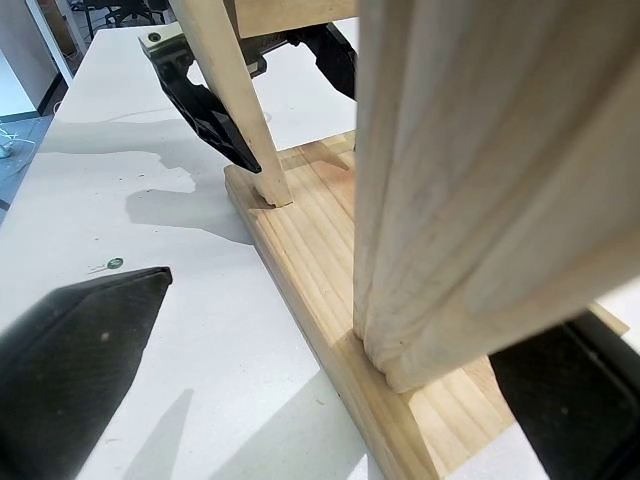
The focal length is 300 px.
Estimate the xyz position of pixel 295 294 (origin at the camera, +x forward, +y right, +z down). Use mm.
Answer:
(172, -13, 21)

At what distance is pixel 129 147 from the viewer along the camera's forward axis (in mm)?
295

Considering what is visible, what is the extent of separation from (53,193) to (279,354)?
23.5 cm

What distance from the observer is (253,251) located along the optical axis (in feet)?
0.697

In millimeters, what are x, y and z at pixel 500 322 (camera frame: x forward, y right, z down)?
(67, 40, 14)

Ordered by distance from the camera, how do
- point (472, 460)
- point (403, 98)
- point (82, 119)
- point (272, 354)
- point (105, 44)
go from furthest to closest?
point (105, 44)
point (82, 119)
point (272, 354)
point (472, 460)
point (403, 98)

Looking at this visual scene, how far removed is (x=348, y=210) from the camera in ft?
0.727

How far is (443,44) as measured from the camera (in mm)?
46

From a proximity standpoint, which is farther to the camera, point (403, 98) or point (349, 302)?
point (349, 302)

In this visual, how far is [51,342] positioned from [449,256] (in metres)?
0.080

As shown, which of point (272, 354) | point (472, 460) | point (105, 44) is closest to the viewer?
point (472, 460)

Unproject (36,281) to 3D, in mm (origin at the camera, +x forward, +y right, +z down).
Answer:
(189, -176, 15)

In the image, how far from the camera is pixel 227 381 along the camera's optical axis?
5.96 inches

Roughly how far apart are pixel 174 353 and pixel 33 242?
145mm

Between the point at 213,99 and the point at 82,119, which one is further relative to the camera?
the point at 82,119

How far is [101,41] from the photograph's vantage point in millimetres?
518

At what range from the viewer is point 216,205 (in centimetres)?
24.3

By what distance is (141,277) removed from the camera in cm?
8.3

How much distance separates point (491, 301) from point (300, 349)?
117mm

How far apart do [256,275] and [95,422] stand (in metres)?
0.137

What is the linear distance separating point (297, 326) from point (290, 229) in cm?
6.6

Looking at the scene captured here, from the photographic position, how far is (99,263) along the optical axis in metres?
0.199

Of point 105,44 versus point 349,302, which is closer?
point 349,302
